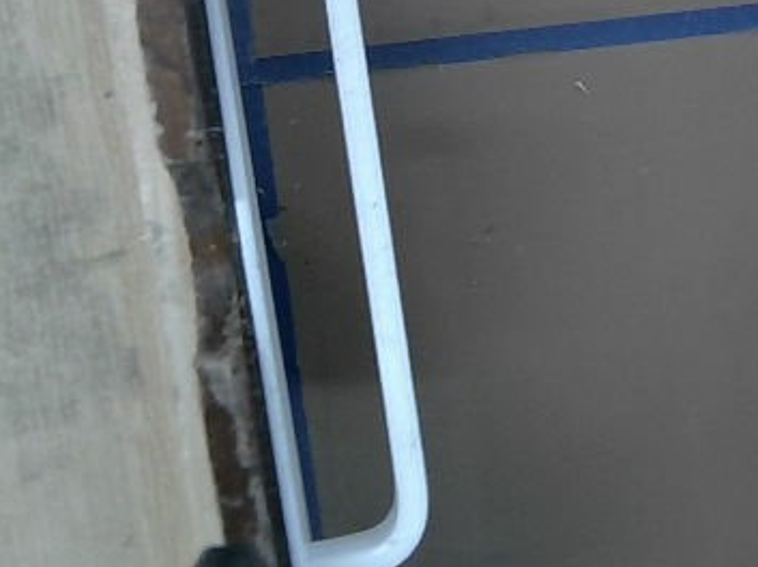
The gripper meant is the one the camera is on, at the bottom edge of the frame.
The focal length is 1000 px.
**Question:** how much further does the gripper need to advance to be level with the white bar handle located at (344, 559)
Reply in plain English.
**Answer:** In the gripper's forward direction, the gap from the tips to the white bar handle located at (344, 559) measures 2.9 inches.

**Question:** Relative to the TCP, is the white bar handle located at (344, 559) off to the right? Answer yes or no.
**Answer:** No

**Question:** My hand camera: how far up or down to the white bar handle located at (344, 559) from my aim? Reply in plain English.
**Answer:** The up/down move of the end effector in its own frame that lines it up with the white bar handle located at (344, 559) is 1.4 inches down.

